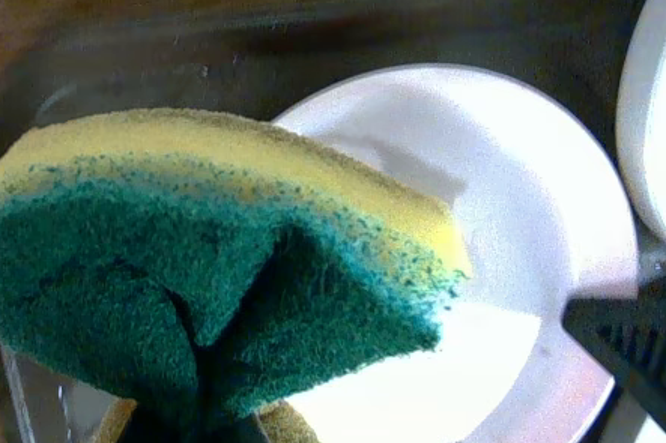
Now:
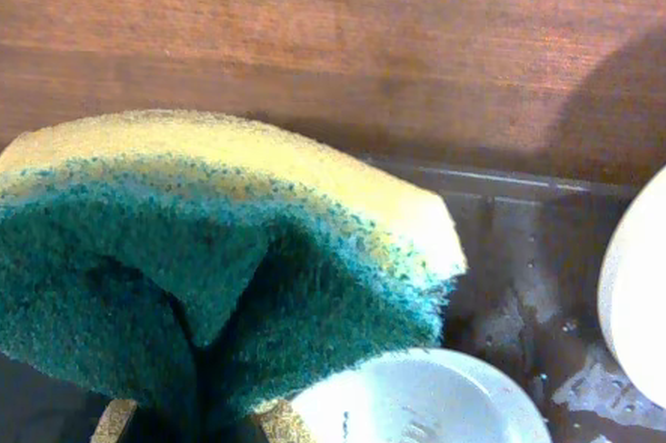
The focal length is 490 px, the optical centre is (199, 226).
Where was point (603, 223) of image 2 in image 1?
[611, 41]
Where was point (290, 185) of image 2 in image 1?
moved
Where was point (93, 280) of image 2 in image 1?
on the gripper
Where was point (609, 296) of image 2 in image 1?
[637, 149]
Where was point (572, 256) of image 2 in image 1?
[571, 102]
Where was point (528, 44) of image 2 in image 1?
out of view
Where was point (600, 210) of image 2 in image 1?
[604, 23]
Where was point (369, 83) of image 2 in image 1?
out of view
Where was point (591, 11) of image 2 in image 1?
out of view
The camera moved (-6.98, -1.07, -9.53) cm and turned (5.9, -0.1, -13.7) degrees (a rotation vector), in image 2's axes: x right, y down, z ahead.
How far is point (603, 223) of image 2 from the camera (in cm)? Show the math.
Same point in image 1: (611, 41)
Lens distortion: small
Without the rotation = (611, 41) rotated by (-5.9, 0.1, 13.7) degrees = (629, 195)
Parallax in y = 195 - 223 = -28 px
Pixels from centre = 195 - 226 = -31 px
Depth = (focal length * move down - pixels from centre * move ahead) / parallax = (490 * (-1.07) - (-31) * (-9.53)) / (-28) = (-524.3 - 295.43) / (-28) = -819.73 / (-28) = 29.3 cm
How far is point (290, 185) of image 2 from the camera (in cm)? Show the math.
Same point in image 1: it moved, so can't triangulate
Depth by eye ~ 6.0 cm
